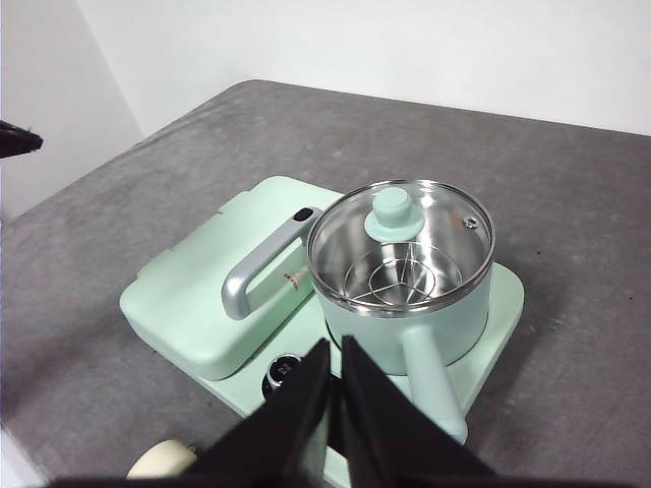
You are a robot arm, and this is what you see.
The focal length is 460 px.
Operator: Is the gap between the camera and the spot at pixel (426, 250) smaller than 31 centimeters?
Robot: no
Operator: How much distance separates the camera from the spot at pixel (189, 124)? Report lengths in cm.
Robot: Its depth is about 97.2 centimeters.
Operator: what is distance between the spot at pixel (189, 124) and the spot at pixel (474, 233)
Report lengths in cm.
Robot: Somewhere around 76.5 centimeters.
Operator: Find the distance between the spot at pixel (92, 361) and the camera. Report lengths in cm.
Robot: Roughly 53.9 centimeters from the viewpoint.
Operator: Can you see whether the spot at pixel (195, 302) or the spot at pixel (186, 98) is farther from the camera?
Robot: Farther: the spot at pixel (186, 98)
Operator: How much distance separates the camera from the spot at pixel (474, 233)? Report lengths in cm.
Robot: Roughly 38.1 centimeters from the viewpoint.
